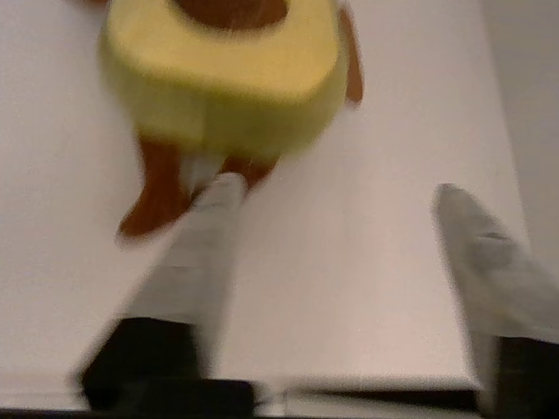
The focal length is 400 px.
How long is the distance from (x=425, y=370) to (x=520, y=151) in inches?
9.59

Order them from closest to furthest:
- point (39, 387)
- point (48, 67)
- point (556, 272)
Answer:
1. point (39, 387)
2. point (48, 67)
3. point (556, 272)

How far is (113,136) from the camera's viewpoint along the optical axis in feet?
0.75

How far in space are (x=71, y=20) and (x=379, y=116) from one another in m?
0.22

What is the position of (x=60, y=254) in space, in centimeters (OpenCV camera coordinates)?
(-10.6, 2.2, 19.9)

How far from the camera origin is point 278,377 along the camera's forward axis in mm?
215

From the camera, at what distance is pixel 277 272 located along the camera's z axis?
0.24 meters

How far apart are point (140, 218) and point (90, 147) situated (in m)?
0.05

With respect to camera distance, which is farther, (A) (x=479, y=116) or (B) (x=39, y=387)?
(A) (x=479, y=116)

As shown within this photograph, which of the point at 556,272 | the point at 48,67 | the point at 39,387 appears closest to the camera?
the point at 39,387

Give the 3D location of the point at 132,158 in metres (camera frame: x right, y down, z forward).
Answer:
(-0.082, -0.028, 0.228)

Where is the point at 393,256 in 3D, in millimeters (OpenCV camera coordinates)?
(79, 33, 272)

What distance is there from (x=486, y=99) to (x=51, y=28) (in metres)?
0.37

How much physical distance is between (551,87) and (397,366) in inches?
11.55

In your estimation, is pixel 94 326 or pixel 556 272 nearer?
pixel 94 326

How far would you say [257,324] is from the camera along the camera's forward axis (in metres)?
0.22

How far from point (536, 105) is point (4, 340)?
1.428ft

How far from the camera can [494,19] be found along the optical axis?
43.0cm

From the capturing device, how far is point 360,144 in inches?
11.74

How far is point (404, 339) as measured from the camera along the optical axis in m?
0.25

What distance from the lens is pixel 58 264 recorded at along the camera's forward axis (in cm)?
19.7

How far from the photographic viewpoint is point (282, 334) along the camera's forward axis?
0.734 feet
